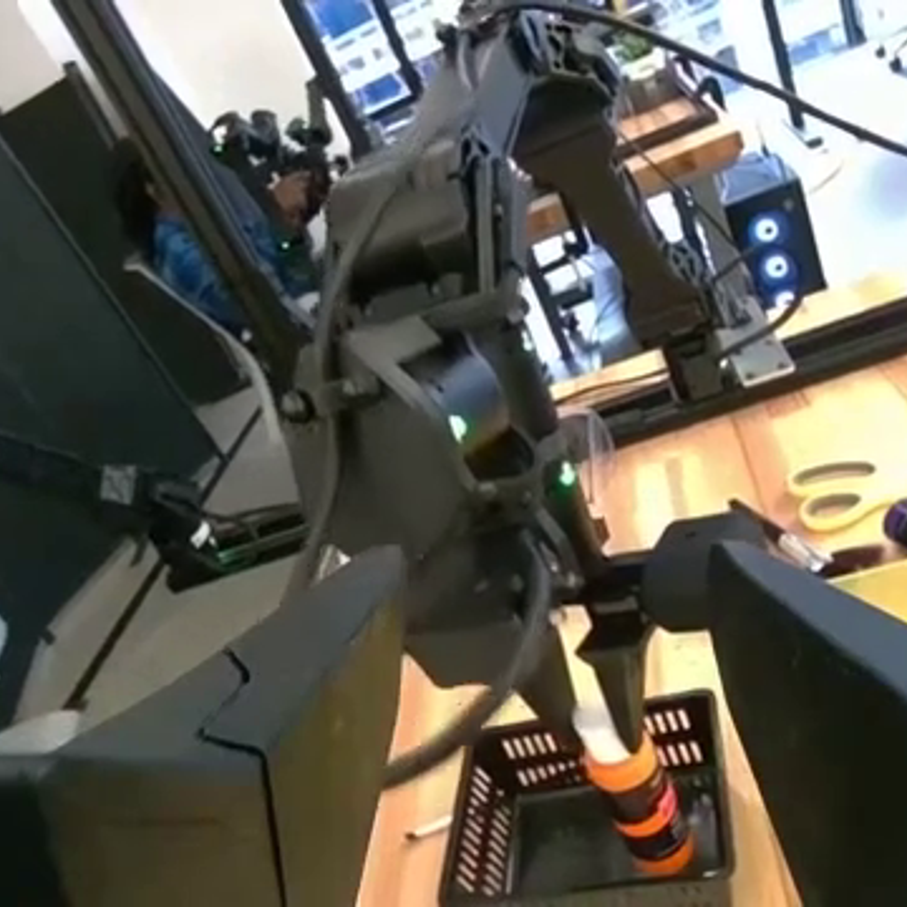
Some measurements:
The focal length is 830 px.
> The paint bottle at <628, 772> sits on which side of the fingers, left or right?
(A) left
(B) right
B
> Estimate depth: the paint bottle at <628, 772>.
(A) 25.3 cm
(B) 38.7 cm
B
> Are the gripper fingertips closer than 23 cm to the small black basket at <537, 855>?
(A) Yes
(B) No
B
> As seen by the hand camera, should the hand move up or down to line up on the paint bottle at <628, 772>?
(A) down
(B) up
A
